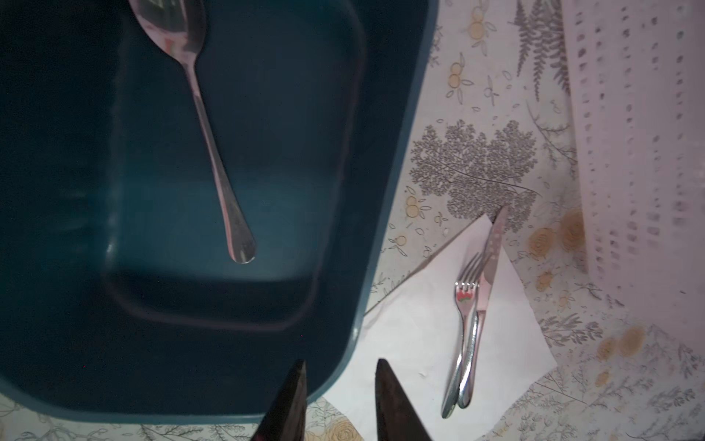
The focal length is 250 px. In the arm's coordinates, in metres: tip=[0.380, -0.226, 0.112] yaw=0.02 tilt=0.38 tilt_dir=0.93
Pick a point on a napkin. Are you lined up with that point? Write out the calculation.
Napkin: at (409, 333)
Where the gripper would land: (309, 281)
Offset right in the picture ~ 0.088 m
Offset up in the picture ~ -0.055 m
Picture right, in the arm's axes = (cos(yaw), sin(yaw)) = (cos(0.02), sin(0.02)) = (1.000, 0.020)
Picture up, in the arm's axes = (-sin(yaw), cos(yaw)) = (-0.020, 1.000)
Move = offset right * picture right + offset up * picture up = 0.088 * (1.000, 0.020) + (-0.055) * (-0.020, 1.000) = (0.089, -0.053) m
New position = tip + move = (0.380, -0.226) + (0.089, -0.053) = (0.469, -0.279) m
Length of the move = sqrt(0.089**2 + (-0.053)**2) = 0.104 m
Lined up (within 0.02 m)? 0.104 >= 0.02, so no
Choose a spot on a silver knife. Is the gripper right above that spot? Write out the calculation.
Silver knife: at (493, 247)
Where the gripper would land: (309, 281)
Offset right in the picture ~ 0.166 m
Offset up in the picture ~ 0.015 m
Picture right, in the arm's axes = (cos(yaw), sin(yaw)) = (cos(0.02), sin(0.02)) = (1.000, 0.020)
Picture up, in the arm's axes = (-sin(yaw), cos(yaw)) = (-0.020, 1.000)
Move = offset right * picture right + offset up * picture up = 0.166 * (1.000, 0.020) + 0.015 * (-0.020, 1.000) = (0.166, 0.018) m
New position = tip + move = (0.380, -0.226) + (0.166, 0.018) = (0.546, -0.208) m
Length of the move = sqrt(0.166**2 + 0.018**2) = 0.167 m
Lined up (within 0.02 m)? 0.167 >= 0.02, so no
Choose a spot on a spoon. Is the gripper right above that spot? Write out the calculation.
Spoon: at (172, 20)
Where the gripper would land: (309, 281)
Offset right in the picture ~ -0.071 m
Offset up in the picture ~ 0.147 m
Picture right, in the arm's axes = (cos(yaw), sin(yaw)) = (cos(0.02), sin(0.02)) = (1.000, 0.020)
Picture up, in the arm's axes = (-sin(yaw), cos(yaw)) = (-0.020, 1.000)
Move = offset right * picture right + offset up * picture up = -0.071 * (1.000, 0.020) + 0.147 * (-0.020, 1.000) = (-0.074, 0.146) m
New position = tip + move = (0.380, -0.226) + (-0.074, 0.146) = (0.306, -0.080) m
Length of the move = sqrt((-0.074)**2 + 0.146**2) = 0.164 m
Lined up (within 0.02 m)? 0.164 >= 0.02, so no
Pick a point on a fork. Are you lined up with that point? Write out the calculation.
Fork: at (466, 283)
Where the gripper would land: (309, 281)
Offset right in the picture ~ 0.142 m
Offset up in the picture ~ -0.016 m
Picture right, in the arm's axes = (cos(yaw), sin(yaw)) = (cos(0.02), sin(0.02)) = (1.000, 0.020)
Picture up, in the arm's axes = (-sin(yaw), cos(yaw)) = (-0.020, 1.000)
Move = offset right * picture right + offset up * picture up = 0.142 * (1.000, 0.020) + (-0.016) * (-0.020, 1.000) = (0.142, -0.013) m
New position = tip + move = (0.380, -0.226) + (0.142, -0.013) = (0.522, -0.239) m
Length of the move = sqrt(0.142**2 + (-0.013)**2) = 0.143 m
Lined up (within 0.02 m)? 0.143 >= 0.02, so no
